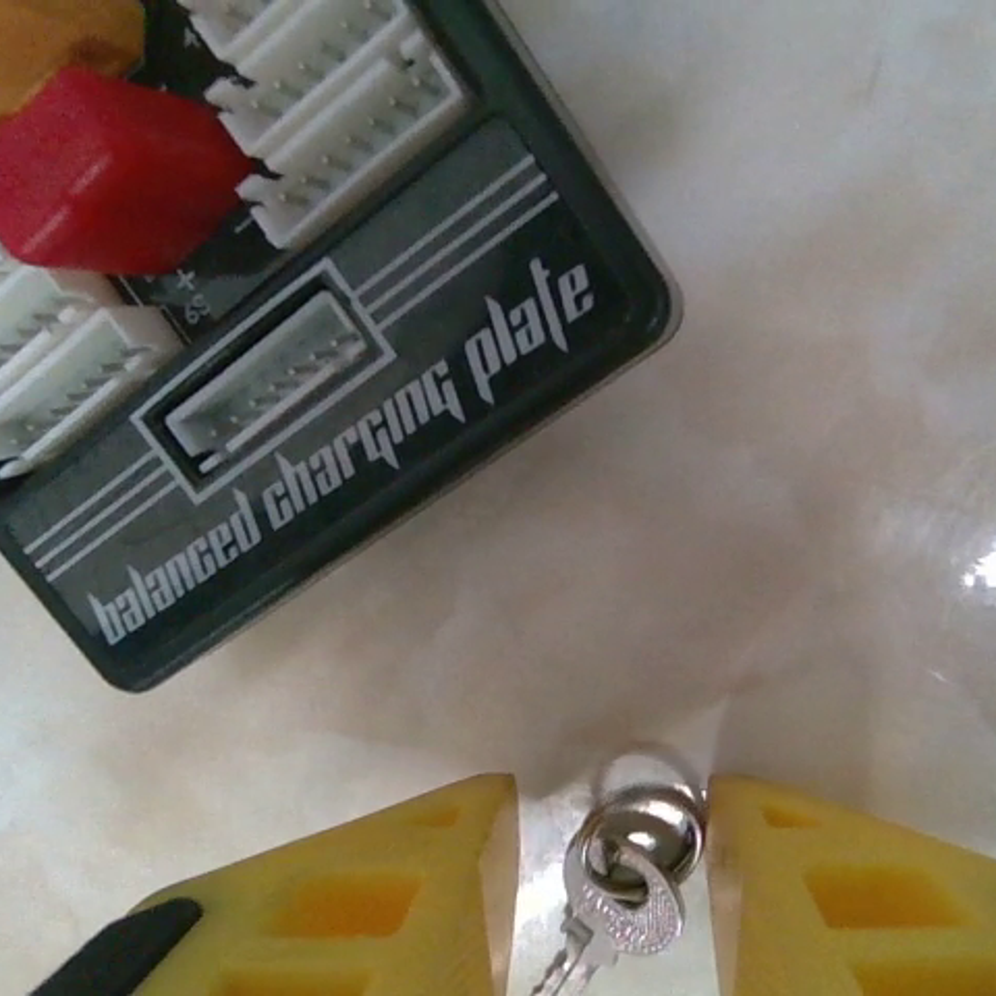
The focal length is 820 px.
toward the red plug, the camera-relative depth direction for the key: closer
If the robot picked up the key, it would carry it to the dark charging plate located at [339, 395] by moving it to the left in the frame.
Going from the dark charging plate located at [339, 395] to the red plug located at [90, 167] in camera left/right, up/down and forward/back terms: 15mm to the left, 15mm up and 10mm back.
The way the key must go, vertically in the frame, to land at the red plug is up.
